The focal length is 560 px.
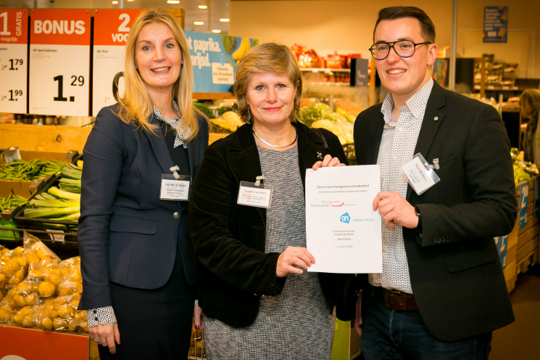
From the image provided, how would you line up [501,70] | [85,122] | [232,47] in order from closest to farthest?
[232,47]
[85,122]
[501,70]

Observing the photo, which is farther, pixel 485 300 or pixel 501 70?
pixel 501 70

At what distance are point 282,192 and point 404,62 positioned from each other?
2.04 feet

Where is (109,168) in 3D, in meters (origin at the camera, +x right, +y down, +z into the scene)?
(-0.60, -0.05, 2.10)

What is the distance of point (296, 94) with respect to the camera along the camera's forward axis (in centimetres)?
211

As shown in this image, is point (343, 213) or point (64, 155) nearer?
point (343, 213)

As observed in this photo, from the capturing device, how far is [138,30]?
2.25 metres

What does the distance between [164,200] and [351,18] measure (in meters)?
13.3

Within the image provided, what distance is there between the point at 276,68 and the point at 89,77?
221cm

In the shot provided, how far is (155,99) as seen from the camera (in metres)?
2.32

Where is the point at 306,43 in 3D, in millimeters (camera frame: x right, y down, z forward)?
(999, -3692, 14980)

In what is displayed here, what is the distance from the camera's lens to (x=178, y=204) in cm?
222

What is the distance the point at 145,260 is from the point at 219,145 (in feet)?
1.79

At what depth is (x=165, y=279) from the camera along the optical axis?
7.07 feet

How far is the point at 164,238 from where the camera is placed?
7.11 feet

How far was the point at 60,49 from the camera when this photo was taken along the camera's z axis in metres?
3.80

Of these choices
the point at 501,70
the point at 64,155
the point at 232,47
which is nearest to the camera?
the point at 64,155

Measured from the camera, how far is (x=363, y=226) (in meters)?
1.80

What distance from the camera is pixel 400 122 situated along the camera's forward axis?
2.01m

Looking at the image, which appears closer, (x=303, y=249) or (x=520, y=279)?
(x=303, y=249)

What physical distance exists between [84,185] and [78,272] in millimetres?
964

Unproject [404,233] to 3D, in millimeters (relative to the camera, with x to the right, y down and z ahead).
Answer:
(460, 182, 1893)

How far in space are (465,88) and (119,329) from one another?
21.5ft
